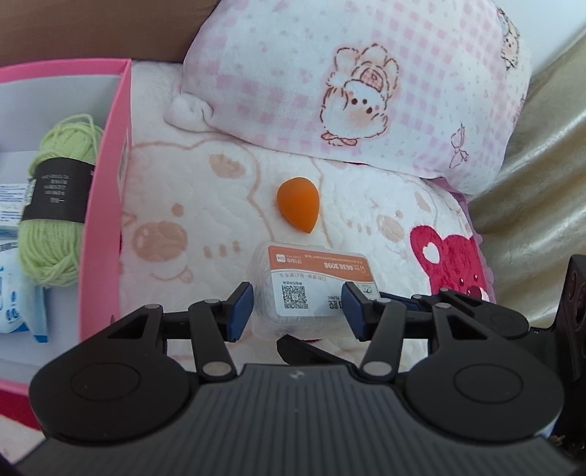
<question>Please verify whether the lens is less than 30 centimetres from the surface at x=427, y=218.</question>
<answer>nope</answer>
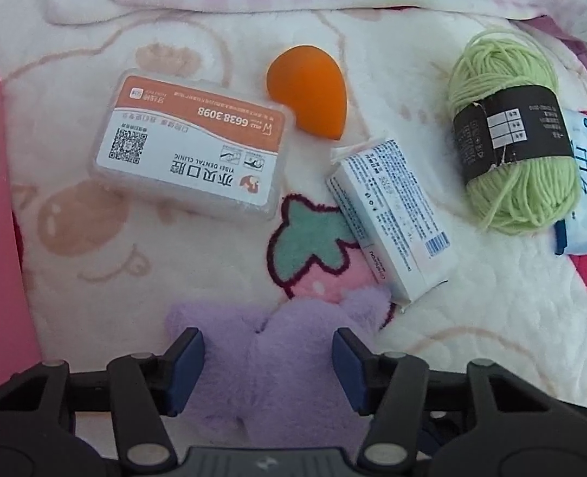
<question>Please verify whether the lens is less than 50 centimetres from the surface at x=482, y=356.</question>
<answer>yep</answer>
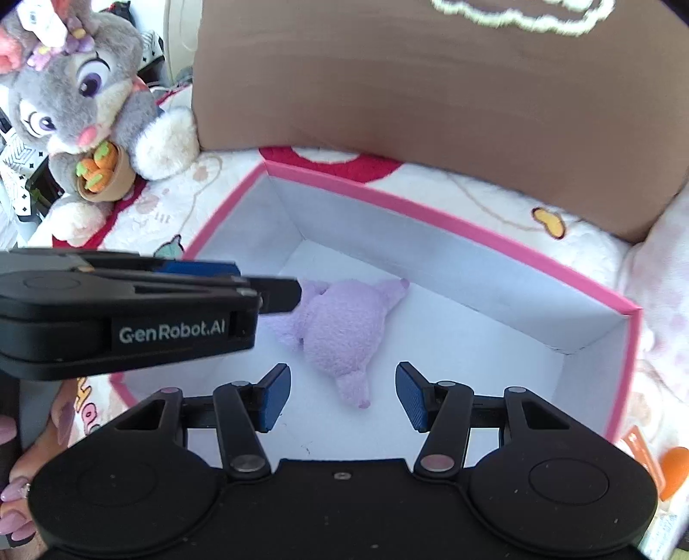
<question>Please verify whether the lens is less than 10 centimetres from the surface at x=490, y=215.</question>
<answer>nope</answer>
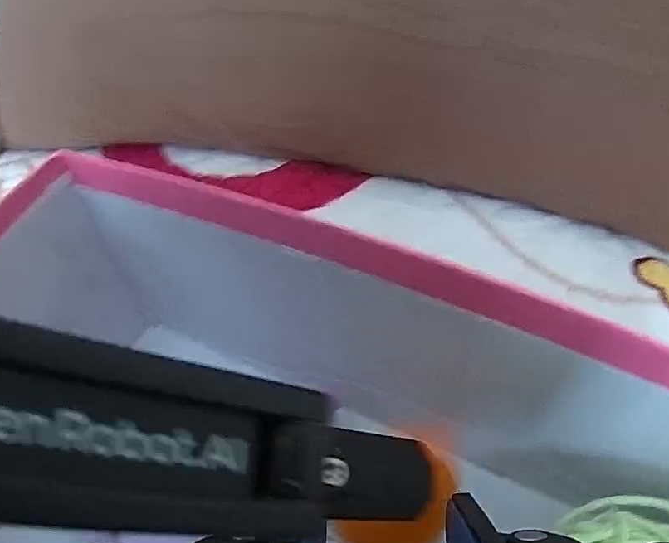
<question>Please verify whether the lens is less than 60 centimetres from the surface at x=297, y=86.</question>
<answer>yep</answer>
